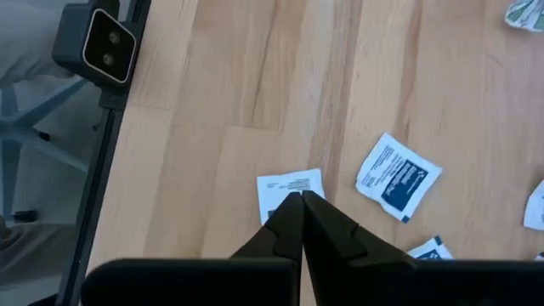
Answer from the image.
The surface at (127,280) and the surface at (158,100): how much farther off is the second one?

194 millimetres behind.

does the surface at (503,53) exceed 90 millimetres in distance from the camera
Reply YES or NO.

YES

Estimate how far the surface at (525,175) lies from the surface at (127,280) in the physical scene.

Best guess: 252 millimetres.

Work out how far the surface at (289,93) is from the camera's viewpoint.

218 millimetres or so.

